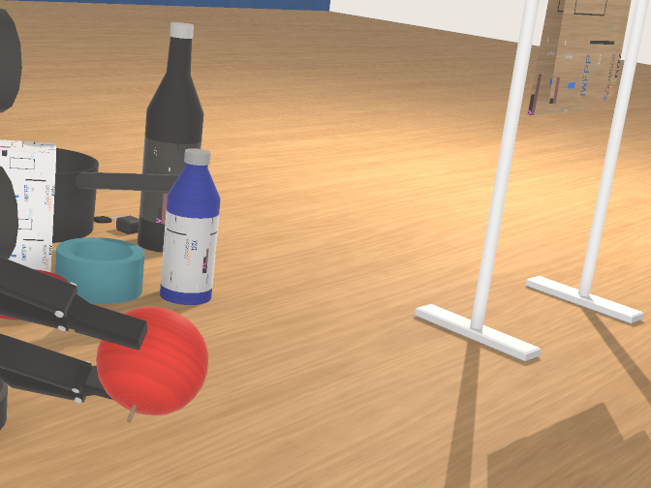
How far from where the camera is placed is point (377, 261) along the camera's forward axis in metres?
1.471

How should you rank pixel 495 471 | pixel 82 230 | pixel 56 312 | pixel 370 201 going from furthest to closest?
pixel 370 201
pixel 82 230
pixel 495 471
pixel 56 312

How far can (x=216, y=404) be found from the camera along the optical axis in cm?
97.0

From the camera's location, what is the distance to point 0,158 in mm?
1175

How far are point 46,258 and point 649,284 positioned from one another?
0.858 m

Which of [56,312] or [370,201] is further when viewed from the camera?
[370,201]

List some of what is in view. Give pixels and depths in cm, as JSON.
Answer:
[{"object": "bottle", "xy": [169, 133], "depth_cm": 134.8}, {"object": "plug", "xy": [127, 225], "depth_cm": 144.9}]

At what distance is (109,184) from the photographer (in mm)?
1341

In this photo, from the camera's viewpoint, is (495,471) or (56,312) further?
(495,471)

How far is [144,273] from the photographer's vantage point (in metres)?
1.303

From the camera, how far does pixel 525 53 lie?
1.130 metres

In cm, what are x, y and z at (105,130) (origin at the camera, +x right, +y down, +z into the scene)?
(-45.6, -23.6, 213.9)

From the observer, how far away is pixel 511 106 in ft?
3.767

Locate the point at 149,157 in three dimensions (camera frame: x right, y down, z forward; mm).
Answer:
(-232, -115, 1367)

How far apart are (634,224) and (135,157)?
36.11 inches

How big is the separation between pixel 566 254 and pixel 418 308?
17.84 inches

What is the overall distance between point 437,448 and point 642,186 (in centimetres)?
144.5

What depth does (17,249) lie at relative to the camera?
1.212 metres
